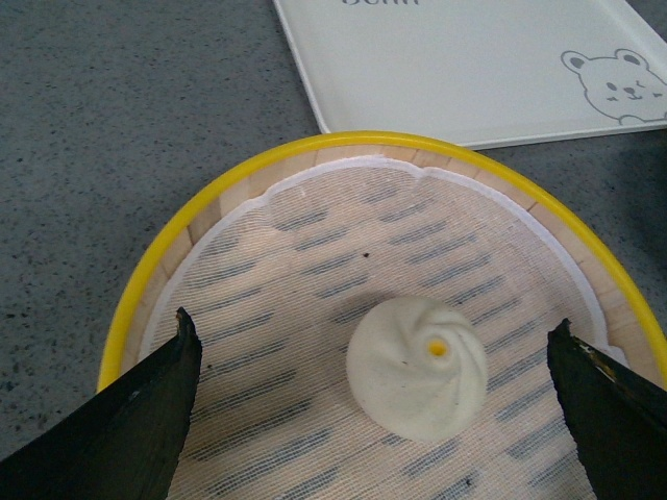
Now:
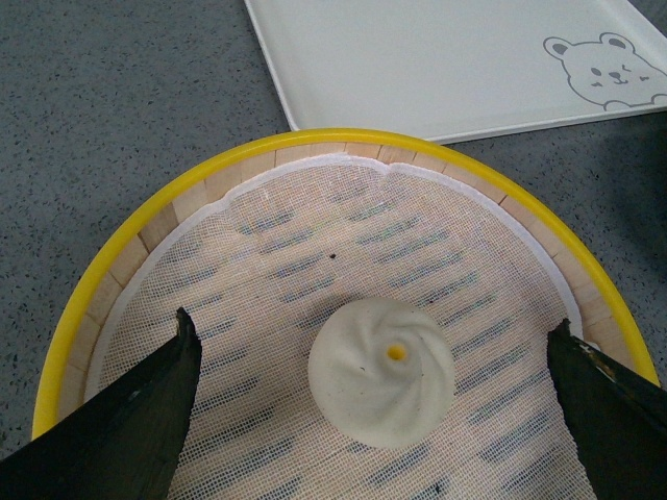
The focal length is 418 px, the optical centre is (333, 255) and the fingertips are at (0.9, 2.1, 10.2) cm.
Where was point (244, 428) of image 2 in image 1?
[283, 418]
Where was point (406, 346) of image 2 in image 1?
[446, 343]
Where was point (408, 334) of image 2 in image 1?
[447, 332]
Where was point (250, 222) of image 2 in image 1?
[287, 219]
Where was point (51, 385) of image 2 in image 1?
[112, 368]
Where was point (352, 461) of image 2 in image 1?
[387, 453]
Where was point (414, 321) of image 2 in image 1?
[452, 319]
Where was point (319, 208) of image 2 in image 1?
[353, 208]
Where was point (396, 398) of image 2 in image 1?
[436, 392]
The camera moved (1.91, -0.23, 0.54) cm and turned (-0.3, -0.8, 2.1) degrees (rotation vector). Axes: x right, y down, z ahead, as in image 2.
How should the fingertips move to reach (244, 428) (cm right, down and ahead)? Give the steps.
Same point in image 1: (283, 418)
Lens distortion: small
With the camera's turn undone = (283, 418) rotated by (0.3, 0.8, -2.1) degrees = (295, 417)
Parallax in x = 295 - 244 = 51 px
Pixels from centre = 295 - 333 = -38 px
Depth = (focal length · move right - pixels from centre · move ahead) / parallax = (418 · 1.91 - (-38) · 0.54) / 51 = (798.38 - (-20.52)) / 51 = 818.9 / 51 = 16.1 cm
Right of the camera = (x - centre x) · depth / focal length = (244 - 333) · 16.1 / 418 = -3.4 cm
Down from the camera = (y - centre y) · depth / focal length = (428 - 255) · 16.1 / 418 = 6.7 cm
Offset = (right, down, depth) - fingertips = (-3.4, 6.7, 16.1) - (0.9, 2.1, 10.2) = (-4.3, 4.6, 5.9) cm
Is that point where the fingertips would close? no
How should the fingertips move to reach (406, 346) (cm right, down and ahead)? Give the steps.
Same point in image 1: (446, 343)
Lens distortion: small
With the camera's turn undone = (446, 343) rotated by (0.3, 0.8, -2.1) degrees = (455, 337)
Parallax in x = 455 - 406 = 49 px
Pixels from centre = 455 - 333 = 122 px
Depth = (focal length · move right - pixels from centre · move ahead) / parallax = (418 · 1.91 - 122 · 0.54) / 49 = (798.38 - 65.88) / 49 = 732.5 / 49 = 14.9 cm
Right of the camera = (x - centre x) · depth / focal length = (406 - 333) · 14.9 / 418 = 2.6 cm
Down from the camera = (y - centre y) · depth / focal length = (346 - 255) · 14.9 / 418 = 3.2 cm
Offset = (right, down, depth) - fingertips = (2.6, 3.2, 14.9) - (0.9, 2.1, 10.2) = (1.7, 1.1, 4.7) cm
Is that point where the fingertips would close? no
